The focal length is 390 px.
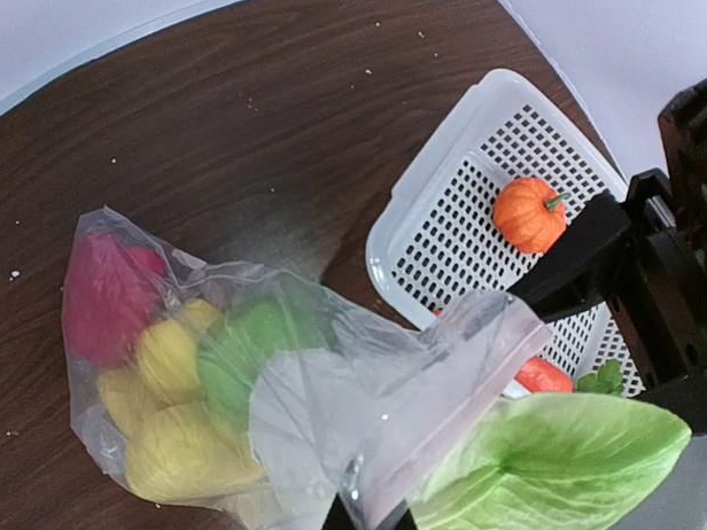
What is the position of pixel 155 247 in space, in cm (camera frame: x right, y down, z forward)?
(-16.6, -1.6, 29.6)

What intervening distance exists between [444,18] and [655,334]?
501 millimetres

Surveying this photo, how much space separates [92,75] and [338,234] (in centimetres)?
31.4

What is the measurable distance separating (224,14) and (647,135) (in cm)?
63.2

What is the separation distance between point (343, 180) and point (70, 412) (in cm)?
32.5

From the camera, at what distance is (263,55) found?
0.366 meters

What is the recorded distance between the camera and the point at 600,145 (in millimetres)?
506

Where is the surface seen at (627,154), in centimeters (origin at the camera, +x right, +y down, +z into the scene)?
(45.7, -19.0, 51.8)

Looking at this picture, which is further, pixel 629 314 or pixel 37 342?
pixel 37 342

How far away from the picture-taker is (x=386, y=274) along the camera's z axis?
0.796 ft

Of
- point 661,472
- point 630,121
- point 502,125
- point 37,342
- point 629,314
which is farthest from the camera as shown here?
point 630,121

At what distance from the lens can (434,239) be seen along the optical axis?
367 mm

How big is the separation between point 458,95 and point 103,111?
39.5 centimetres

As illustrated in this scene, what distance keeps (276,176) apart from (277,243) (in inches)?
2.52

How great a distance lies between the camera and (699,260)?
0.094 m

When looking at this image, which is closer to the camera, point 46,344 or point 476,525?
point 476,525

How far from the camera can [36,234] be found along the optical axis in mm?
268

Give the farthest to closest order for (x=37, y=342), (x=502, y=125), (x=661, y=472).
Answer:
(x=502, y=125) > (x=37, y=342) > (x=661, y=472)

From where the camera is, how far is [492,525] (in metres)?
0.088

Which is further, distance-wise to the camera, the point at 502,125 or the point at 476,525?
the point at 502,125

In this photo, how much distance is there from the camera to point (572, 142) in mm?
334

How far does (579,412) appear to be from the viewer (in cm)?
8.7

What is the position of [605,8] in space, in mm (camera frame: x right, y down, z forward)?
(380, -397, 414)
